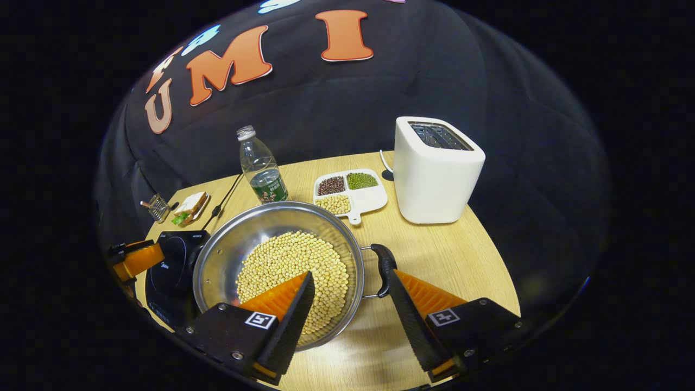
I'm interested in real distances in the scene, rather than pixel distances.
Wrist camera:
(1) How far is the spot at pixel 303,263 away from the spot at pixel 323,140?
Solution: 48.4cm
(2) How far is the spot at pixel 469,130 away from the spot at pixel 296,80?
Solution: 69.5cm
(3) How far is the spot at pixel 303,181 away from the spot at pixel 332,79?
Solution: 38.2cm
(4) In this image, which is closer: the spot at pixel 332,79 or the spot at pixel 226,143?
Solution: The spot at pixel 332,79
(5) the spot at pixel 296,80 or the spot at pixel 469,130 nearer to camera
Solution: The spot at pixel 296,80
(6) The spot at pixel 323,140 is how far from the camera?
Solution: 58.1cm
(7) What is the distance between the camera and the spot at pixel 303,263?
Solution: 24.9cm
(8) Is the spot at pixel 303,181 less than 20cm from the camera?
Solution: No
